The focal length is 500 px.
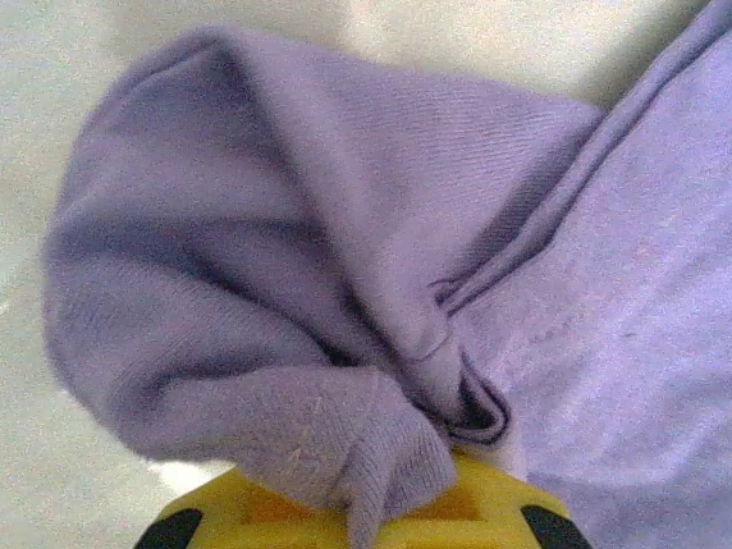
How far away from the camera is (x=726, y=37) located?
0.094 meters

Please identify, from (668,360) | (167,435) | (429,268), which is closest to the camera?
(167,435)

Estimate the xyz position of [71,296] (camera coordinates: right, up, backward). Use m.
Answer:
(-0.043, -0.003, -0.072)

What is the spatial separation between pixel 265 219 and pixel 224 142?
14 millimetres

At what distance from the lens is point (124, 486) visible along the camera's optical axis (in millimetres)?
106

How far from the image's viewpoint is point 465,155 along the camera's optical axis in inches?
3.42

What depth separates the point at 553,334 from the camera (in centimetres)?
10.7

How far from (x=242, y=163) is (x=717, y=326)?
0.113 meters

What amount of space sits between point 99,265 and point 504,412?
0.079 metres

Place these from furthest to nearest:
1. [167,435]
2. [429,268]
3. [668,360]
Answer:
[668,360] > [429,268] > [167,435]

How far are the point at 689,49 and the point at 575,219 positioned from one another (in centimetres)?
3.8

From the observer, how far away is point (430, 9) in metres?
0.084

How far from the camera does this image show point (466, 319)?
3.95 inches

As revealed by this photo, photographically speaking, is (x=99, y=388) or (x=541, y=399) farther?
(x=541, y=399)

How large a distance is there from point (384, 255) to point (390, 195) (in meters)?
0.010

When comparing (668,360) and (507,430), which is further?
(668,360)

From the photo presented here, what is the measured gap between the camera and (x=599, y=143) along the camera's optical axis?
95 millimetres

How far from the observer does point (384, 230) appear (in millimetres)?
85

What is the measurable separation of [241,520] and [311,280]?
39 millimetres

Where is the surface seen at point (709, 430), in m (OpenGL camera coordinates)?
(0.087, -0.039, -0.128)

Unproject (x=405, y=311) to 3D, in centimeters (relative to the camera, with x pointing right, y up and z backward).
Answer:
(0.7, -0.7, -8.9)

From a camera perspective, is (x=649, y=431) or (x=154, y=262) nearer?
(x=154, y=262)

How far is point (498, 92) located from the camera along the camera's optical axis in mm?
87
